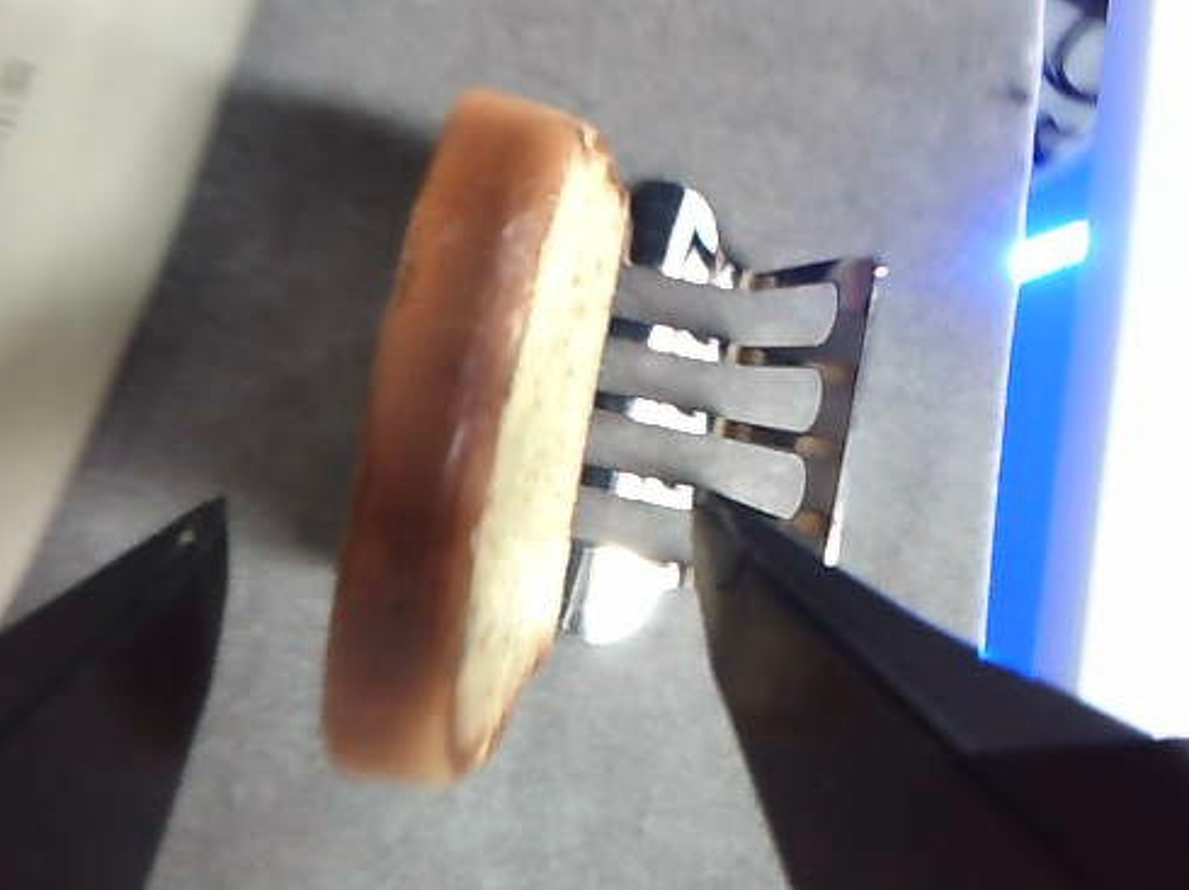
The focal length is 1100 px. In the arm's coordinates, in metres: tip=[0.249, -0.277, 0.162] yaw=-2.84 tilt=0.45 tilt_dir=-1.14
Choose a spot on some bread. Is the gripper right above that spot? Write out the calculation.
Bread: at (518, 236)
Going straight down, the gripper lands at: (477, 555)
Offset right in the picture ~ 0.005 m
Offset up in the picture ~ 0.041 m
Picture right, in the arm's axes = (cos(yaw), sin(yaw)) = (cos(-2.84), sin(-2.84)) = (-0.955, -0.297)
Picture up, in the arm's axes = (-sin(yaw), cos(yaw)) = (0.297, -0.955)
Move = offset right * picture right + offset up * picture up = 0.005 * (-0.955, -0.297) + 0.041 * (0.297, -0.955) = (0.007, -0.041) m
Goal = tip + move = (0.249, -0.277) + (0.007, -0.041) = (0.256, -0.318) m
Length of the move = sqrt(0.007**2 + (-0.041)**2) = 0.042 m
Lined up (within 0.02 m)? 0.042 >= 0.02, so no
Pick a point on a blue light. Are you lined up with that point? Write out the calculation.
Blue light: at (1030, 265)
Going straight down, the gripper lands at: (477, 555)
Offset right in the picture ~ 0.136 m
Offset up in the picture ~ 0.054 m
Picture right, in the arm's axes = (cos(yaw), sin(yaw)) = (cos(-2.84), sin(-2.84)) = (-0.955, -0.297)
Picture up, in the arm's axes = (-sin(yaw), cos(yaw)) = (0.297, -0.955)
Move = offset right * picture right + offset up * picture up = 0.136 * (-0.955, -0.297) + 0.054 * (0.297, -0.955) = (-0.114, -0.092) m
Goal = tip + move = (0.249, -0.277) + (-0.114, -0.092) = (0.135, -0.369) m
Length of the move = sqrt((-0.114)**2 + (-0.092)**2) = 0.146 m
Lined up (within 0.02 m)? 0.146 >= 0.02, so no
